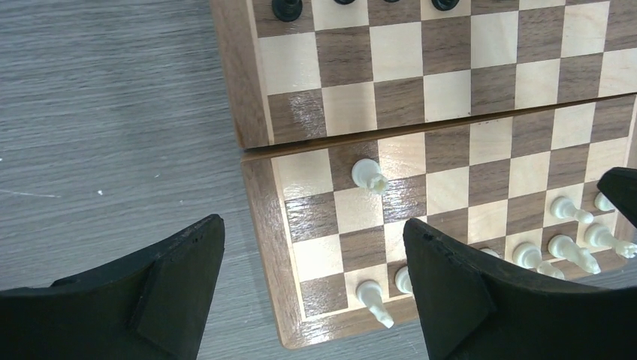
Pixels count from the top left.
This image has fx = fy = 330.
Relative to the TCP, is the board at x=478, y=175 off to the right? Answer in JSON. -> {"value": true}
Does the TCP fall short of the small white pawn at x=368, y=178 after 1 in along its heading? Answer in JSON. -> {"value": true}
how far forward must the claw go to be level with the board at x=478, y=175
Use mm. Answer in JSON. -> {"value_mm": 59}
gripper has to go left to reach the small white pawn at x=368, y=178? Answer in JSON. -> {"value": false}
